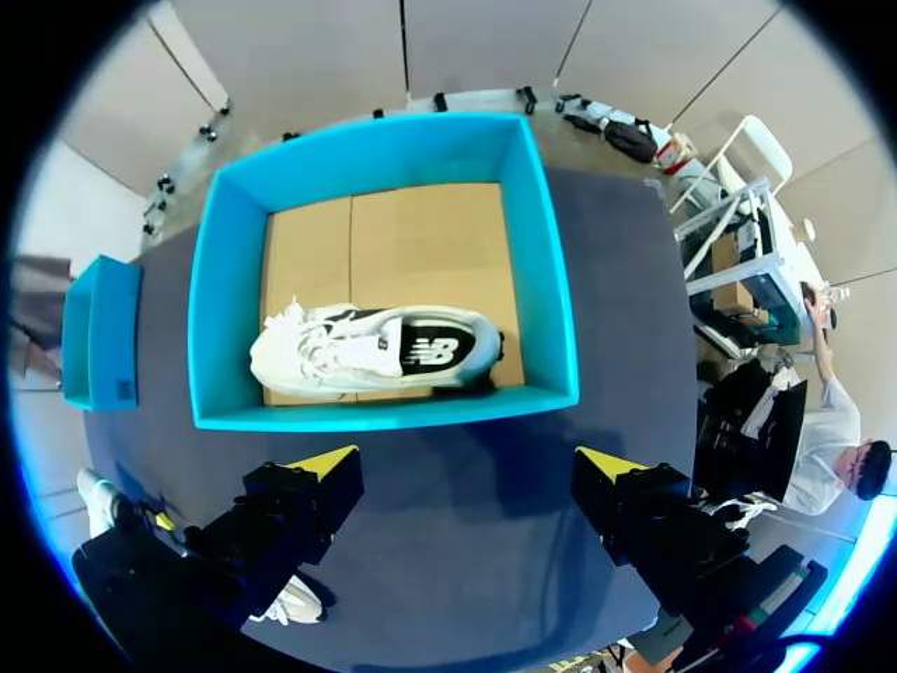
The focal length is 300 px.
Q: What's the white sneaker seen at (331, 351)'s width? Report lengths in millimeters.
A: 73
